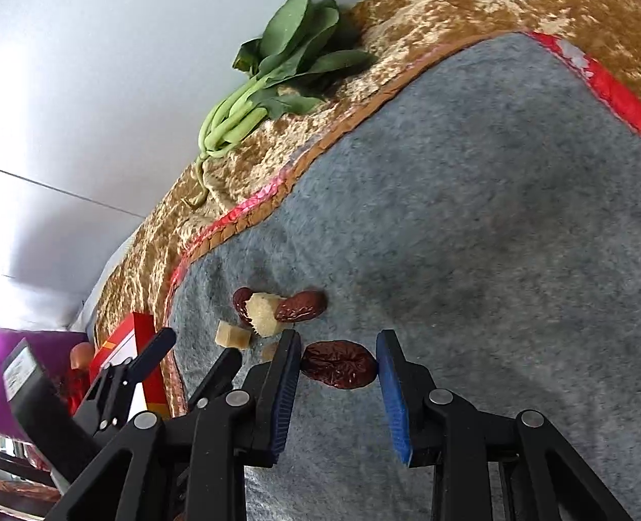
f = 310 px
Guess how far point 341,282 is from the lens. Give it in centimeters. 17.9
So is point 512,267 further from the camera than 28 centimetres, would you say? No
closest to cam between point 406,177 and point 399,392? point 399,392
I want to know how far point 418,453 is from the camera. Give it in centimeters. 6.3
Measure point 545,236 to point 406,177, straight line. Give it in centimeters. 7.9
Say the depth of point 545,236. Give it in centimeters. 11.3
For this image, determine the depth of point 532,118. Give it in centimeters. 11.4
